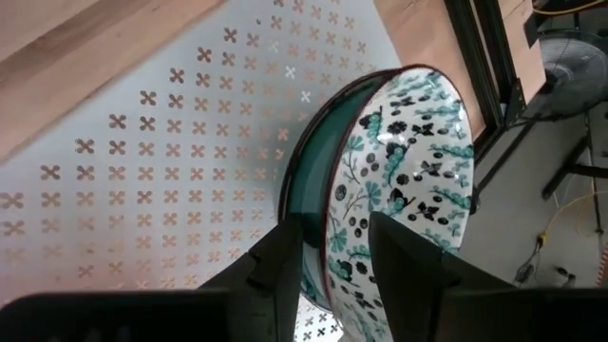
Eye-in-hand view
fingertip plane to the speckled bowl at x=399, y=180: 2.7 in
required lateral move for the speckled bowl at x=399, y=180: right
